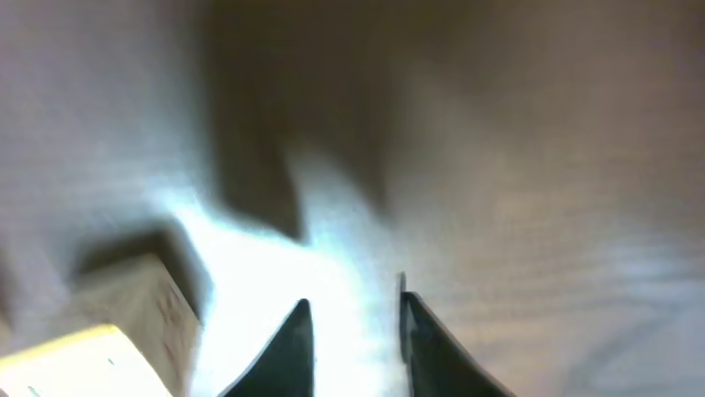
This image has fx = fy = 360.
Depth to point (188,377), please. 10.0 cm.
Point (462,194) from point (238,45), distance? 8.0 cm.
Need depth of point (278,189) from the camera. 10.6 cm.
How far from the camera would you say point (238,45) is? 9.0 cm.
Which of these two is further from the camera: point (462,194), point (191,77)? Point (462,194).
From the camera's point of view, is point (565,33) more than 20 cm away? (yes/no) No.
